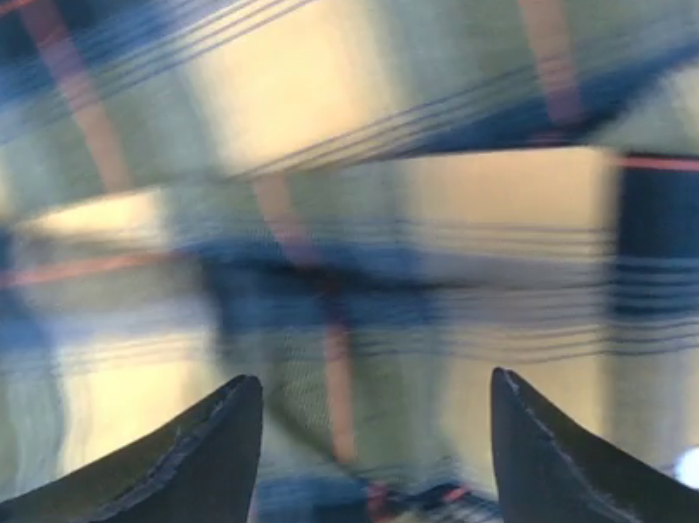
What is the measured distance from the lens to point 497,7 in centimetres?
17.8

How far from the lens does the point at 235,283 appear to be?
8.37 inches

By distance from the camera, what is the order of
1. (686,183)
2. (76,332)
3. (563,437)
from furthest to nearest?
1. (76,332)
2. (686,183)
3. (563,437)

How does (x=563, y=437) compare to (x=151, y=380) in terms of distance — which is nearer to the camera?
(x=563, y=437)

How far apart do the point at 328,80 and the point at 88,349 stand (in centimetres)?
11.5

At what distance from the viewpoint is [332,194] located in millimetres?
195

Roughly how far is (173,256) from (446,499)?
11.5 cm

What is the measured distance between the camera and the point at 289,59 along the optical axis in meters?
0.20

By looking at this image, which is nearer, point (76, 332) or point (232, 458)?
point (232, 458)

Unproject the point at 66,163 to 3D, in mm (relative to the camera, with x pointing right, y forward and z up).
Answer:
(-87, 220, 30)

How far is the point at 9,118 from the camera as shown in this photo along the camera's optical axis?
0.22 meters

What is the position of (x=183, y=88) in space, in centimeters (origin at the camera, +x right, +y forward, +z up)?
(-4.8, 20.6, 5.0)

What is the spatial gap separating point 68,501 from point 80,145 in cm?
15.8

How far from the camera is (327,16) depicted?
0.19m

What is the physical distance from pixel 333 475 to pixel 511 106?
126 millimetres

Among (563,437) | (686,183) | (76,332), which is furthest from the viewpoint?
(76,332)

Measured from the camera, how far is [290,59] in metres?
0.20

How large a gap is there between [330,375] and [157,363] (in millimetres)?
55

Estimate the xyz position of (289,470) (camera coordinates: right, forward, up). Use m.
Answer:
(-0.020, 0.220, -0.068)

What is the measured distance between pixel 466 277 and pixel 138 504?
0.425 ft

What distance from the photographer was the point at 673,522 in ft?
0.22

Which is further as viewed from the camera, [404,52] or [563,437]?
[404,52]

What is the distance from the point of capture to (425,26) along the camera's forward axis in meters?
0.18
